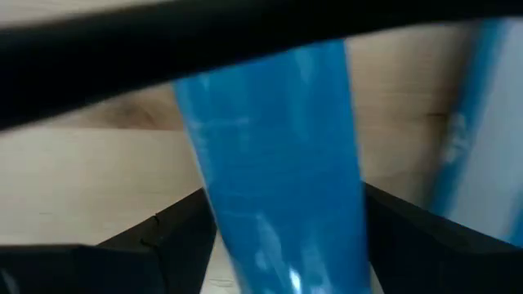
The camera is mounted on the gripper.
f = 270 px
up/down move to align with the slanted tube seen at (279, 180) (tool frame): up 23 mm
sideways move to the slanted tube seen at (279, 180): left 6 mm
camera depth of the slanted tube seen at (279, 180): 72 mm
